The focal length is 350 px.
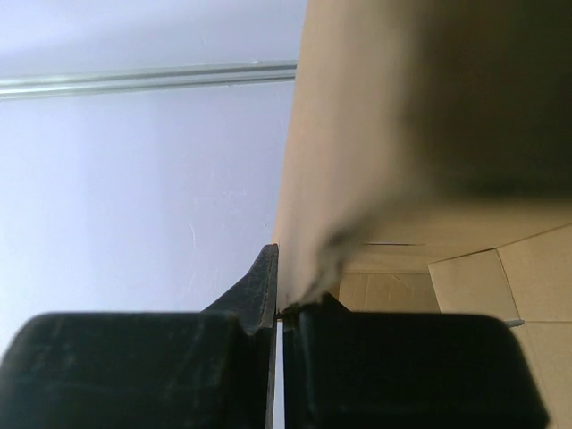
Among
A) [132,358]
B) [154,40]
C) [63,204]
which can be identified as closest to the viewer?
[132,358]

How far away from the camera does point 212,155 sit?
0.67 m

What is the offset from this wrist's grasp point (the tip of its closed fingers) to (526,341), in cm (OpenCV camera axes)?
(17.9, 7.6, 10.5)

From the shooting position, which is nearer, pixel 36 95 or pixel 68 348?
pixel 68 348

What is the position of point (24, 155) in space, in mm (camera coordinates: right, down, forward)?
(-483, -107, 636)

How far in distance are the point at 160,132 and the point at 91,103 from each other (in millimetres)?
140

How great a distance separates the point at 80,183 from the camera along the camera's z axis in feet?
2.11

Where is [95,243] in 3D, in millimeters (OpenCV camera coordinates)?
(-351, 54, 635)

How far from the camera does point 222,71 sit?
674 millimetres

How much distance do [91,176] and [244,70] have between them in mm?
352

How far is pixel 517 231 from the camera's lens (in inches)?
9.47

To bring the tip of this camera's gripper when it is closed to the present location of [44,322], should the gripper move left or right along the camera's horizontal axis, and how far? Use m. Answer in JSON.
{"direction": "left", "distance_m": 0.021}

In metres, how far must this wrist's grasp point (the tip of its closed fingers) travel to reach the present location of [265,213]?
0.53

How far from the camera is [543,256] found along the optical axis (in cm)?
23.6

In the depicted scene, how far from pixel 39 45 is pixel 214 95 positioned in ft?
0.94

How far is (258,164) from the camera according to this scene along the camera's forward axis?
682mm

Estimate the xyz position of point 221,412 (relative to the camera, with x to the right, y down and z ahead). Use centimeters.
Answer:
(-0.6, 1.9, 3.3)

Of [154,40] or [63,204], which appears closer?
[154,40]

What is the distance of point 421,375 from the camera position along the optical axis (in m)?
0.03

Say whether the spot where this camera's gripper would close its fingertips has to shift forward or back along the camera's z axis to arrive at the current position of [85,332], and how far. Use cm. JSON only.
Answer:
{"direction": "back", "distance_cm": 11.6}

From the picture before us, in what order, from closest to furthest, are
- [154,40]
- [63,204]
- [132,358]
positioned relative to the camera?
[132,358], [154,40], [63,204]

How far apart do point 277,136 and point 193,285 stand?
328mm

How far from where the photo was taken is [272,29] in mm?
586

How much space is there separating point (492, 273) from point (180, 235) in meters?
0.52

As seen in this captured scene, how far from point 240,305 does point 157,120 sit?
662 mm

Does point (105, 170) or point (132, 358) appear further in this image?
point (105, 170)

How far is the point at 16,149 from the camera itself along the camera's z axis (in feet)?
2.08
